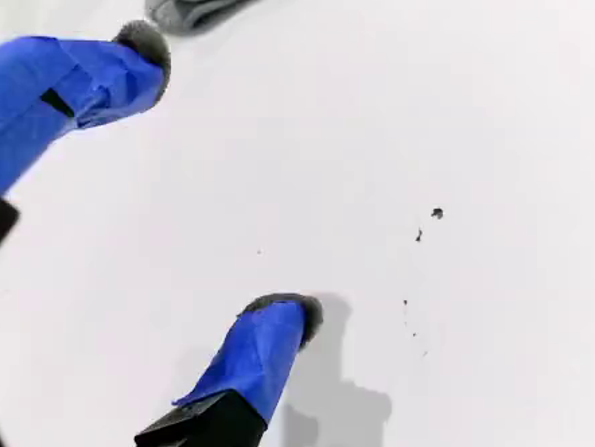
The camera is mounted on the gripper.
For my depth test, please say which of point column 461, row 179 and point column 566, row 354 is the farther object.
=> As for point column 461, row 179 and point column 566, row 354, the farther away is point column 461, row 179.
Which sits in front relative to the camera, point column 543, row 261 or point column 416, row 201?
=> For point column 543, row 261 versus point column 416, row 201, closer to the camera is point column 543, row 261.
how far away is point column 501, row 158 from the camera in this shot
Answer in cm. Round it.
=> The camera depth at point column 501, row 158 is 16 cm.
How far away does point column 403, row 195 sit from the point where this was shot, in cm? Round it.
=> Point column 403, row 195 is at a depth of 18 cm.
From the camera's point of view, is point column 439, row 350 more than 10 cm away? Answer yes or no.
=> yes
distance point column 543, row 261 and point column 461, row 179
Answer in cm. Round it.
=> The distance of point column 543, row 261 from point column 461, row 179 is about 3 cm.
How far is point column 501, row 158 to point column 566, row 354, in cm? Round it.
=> The distance separating point column 501, row 158 and point column 566, row 354 is roughly 6 cm.
